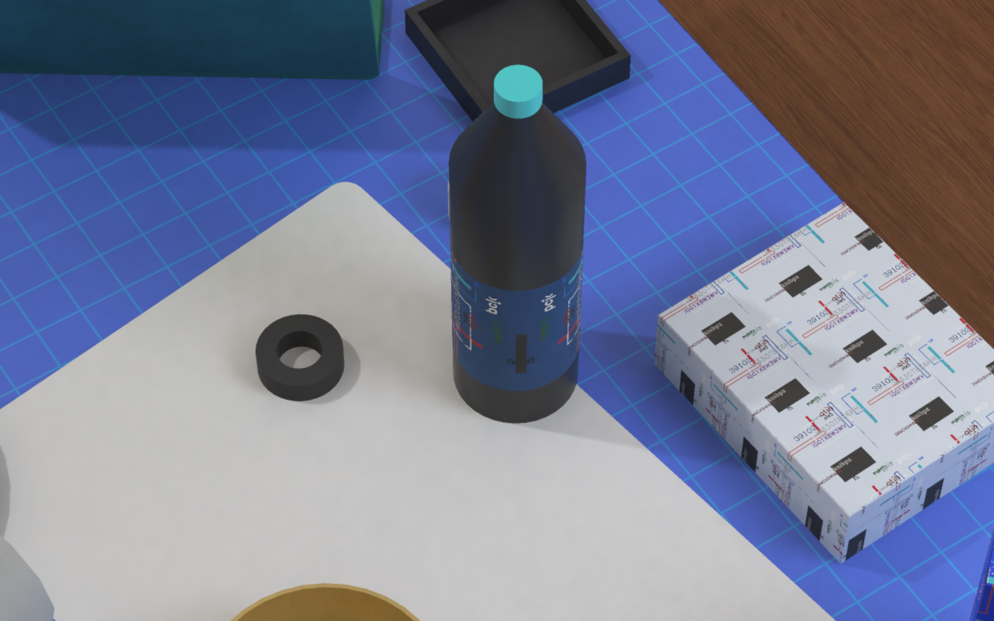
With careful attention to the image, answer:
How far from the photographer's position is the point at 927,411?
1.973 m

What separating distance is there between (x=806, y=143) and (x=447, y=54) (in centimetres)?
91.5

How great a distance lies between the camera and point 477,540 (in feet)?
6.505

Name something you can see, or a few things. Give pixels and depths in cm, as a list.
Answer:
- box [836,379]: 198.8 cm
- bottle [516,254]: 188.1 cm

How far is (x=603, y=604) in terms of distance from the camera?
6.409 ft

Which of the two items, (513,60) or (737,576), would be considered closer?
(737,576)

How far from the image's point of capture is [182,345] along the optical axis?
2.078m

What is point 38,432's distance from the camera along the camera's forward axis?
2.034m

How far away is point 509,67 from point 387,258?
0.334 meters

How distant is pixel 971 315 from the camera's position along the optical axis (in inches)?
114.82

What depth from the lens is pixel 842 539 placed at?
1949mm

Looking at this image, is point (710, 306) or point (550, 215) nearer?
point (550, 215)

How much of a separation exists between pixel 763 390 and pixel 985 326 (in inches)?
38.38

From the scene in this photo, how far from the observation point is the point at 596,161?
2.177 meters

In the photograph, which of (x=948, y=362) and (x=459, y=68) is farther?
(x=459, y=68)

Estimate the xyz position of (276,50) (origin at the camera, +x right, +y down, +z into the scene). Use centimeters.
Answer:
(-16.3, -19.2, 217.1)

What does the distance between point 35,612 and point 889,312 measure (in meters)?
0.868

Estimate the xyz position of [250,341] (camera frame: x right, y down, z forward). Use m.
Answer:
(-0.174, 0.022, 2.080)
